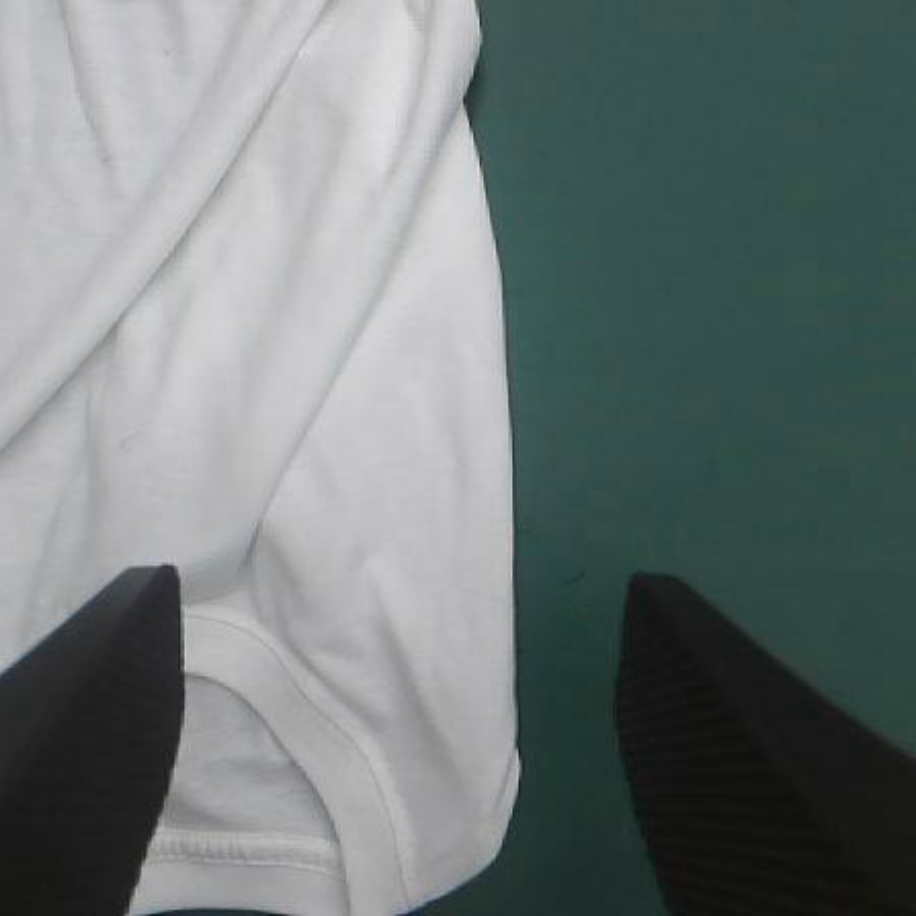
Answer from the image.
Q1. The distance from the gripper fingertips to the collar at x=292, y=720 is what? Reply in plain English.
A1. 24.5 centimeters, roughly.

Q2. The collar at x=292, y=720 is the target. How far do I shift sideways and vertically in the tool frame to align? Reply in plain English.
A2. It's 3.5 centimeters to the left and 16.1 centimeters down.

